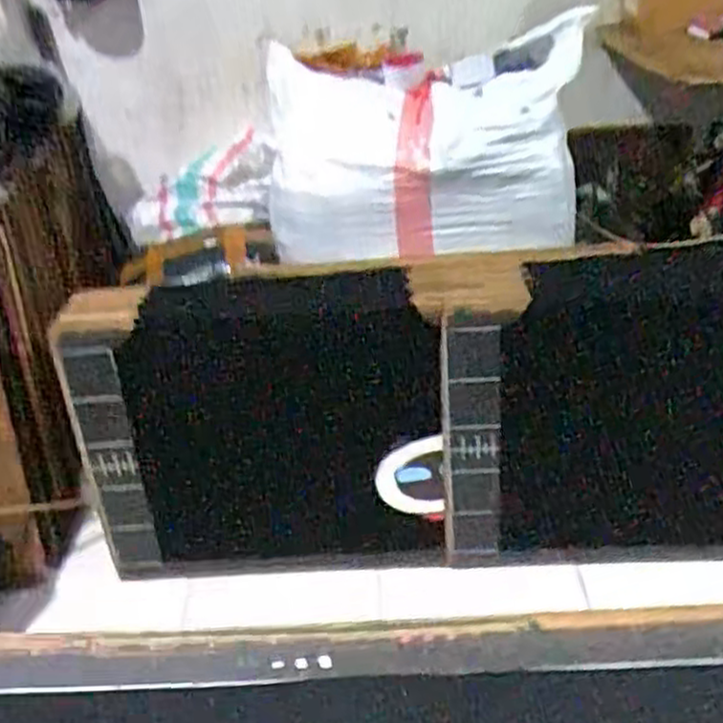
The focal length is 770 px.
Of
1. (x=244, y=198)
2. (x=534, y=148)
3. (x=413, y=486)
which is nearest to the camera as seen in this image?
(x=534, y=148)

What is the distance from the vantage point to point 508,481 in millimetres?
1548

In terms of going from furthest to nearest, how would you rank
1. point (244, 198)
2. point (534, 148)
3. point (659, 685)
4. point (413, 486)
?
1. point (244, 198)
2. point (413, 486)
3. point (534, 148)
4. point (659, 685)

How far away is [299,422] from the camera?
153.4cm

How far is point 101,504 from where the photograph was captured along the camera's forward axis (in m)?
1.638

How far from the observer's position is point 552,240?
1.472 meters

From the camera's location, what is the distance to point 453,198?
4.684 feet

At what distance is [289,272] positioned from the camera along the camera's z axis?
5.030 ft

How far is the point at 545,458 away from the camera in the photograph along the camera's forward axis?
152.8 cm

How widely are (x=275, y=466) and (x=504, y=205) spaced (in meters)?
0.681

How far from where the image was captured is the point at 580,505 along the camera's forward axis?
156.2cm

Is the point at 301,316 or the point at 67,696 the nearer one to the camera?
the point at 67,696

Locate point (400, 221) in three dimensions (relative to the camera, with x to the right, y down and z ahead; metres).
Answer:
(0.074, -0.270, 1.496)

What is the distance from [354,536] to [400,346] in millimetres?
443

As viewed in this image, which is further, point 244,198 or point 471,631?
point 244,198

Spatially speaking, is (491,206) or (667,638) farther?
(491,206)

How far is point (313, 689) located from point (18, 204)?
1611 mm

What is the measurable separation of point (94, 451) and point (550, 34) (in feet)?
3.904

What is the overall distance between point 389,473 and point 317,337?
31.7 cm

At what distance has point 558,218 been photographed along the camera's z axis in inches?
57.03

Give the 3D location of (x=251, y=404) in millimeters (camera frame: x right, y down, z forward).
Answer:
(-220, 85, 1524)

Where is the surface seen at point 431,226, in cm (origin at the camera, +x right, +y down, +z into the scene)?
(13.3, -25.7, 147.7)

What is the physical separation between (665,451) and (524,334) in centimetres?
38.6
